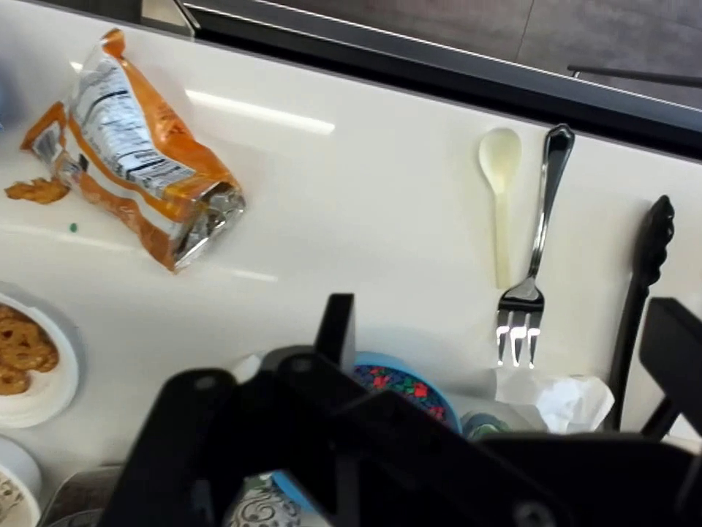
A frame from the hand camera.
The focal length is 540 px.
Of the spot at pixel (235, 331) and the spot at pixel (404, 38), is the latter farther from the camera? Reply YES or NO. NO
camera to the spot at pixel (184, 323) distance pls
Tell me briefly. Somewhere near 51.0 cm.
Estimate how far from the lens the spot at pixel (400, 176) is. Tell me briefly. Maybe 44.7 cm.
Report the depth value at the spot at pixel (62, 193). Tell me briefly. 46.9 cm or so.
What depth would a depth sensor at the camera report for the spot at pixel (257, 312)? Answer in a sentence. The spot at pixel (257, 312) sits about 50.2 cm away.
